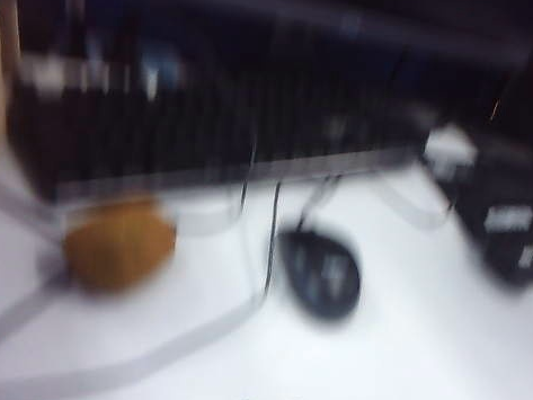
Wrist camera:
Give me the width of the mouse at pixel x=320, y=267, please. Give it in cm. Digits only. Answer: 5.4
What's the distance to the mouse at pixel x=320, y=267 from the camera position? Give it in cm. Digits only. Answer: 38.0
